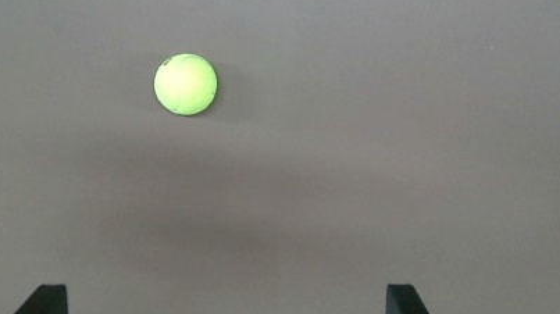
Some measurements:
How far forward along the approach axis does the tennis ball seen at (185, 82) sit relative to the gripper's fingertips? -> 40 centimetres
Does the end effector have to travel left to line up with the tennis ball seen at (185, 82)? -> yes
